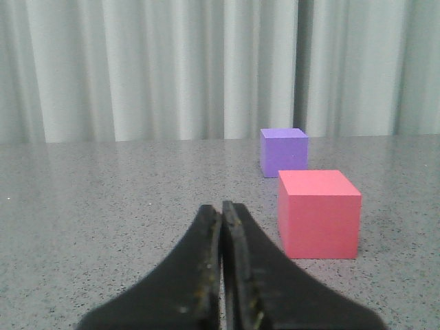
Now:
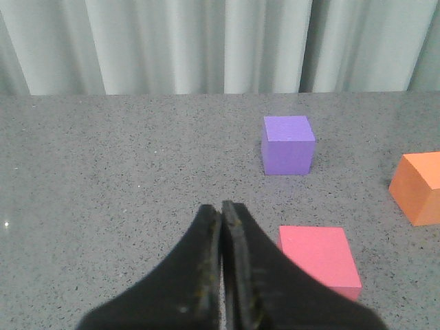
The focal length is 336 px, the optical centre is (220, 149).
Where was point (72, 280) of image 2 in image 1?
[68, 240]
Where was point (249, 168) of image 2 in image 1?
[248, 174]
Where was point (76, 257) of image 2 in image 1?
[75, 227]
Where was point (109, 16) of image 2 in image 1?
[126, 70]
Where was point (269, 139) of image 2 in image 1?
[266, 137]
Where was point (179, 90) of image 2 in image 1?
[182, 137]
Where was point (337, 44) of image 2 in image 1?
[322, 92]
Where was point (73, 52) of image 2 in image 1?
[90, 106]
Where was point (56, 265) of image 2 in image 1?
[53, 232]
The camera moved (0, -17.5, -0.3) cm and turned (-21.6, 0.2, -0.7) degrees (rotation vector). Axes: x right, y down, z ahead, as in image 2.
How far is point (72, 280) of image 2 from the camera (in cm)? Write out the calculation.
In image 1: (68, 240)
Lens distortion: small
Without the rotation = (68, 240) rotated by (21.6, -0.2, 0.7) degrees = (71, 109)
Shift in y = 109 − 280 = -171 px
Pixels from centre = 109 − 149 = -40 px
Depth = (focal length × move down − pixels from centre × move ahead) / shift = (336 × (-17.5) − (-40) × (-0.3)) / (-171) = (-5880 − 12) / (-171) = -5892 / (-171) = 34.5 cm
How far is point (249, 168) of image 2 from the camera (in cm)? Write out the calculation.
In image 1: (248, 174)
Lens distortion: small
Without the rotation = (248, 174) rotated by (21.6, -0.2, 0.7) degrees = (249, 44)
Shift in y = 44 − 168 = -124 px
Pixels from centre = 44 − 149 = -105 px
Depth = (focal length × move down − pixels from centre × move ahead) / shift = (336 × (-17.5) − (-105) × (-0.3)) / (-124) = (-5880 − 31.5) / (-124) = -5911.5 / (-124) = 47.7 cm
